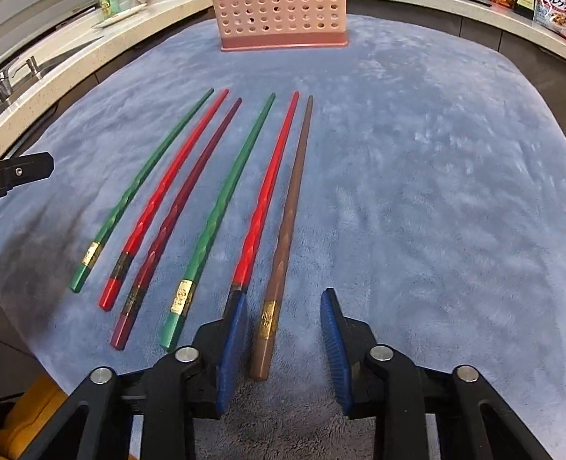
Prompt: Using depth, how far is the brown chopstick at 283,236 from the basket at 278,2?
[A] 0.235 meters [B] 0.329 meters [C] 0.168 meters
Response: B

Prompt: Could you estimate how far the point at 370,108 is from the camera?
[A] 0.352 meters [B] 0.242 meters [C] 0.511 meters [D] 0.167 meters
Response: B

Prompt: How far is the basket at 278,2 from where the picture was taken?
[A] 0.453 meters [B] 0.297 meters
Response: B

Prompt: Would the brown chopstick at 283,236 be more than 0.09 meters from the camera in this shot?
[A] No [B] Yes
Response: B

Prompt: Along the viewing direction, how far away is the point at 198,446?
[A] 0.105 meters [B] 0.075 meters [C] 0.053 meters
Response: A

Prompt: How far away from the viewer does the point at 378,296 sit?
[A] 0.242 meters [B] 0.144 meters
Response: B

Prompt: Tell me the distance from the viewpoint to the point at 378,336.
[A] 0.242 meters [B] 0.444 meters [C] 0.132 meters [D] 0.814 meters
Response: C

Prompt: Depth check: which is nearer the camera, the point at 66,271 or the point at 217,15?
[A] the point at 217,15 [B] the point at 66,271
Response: B

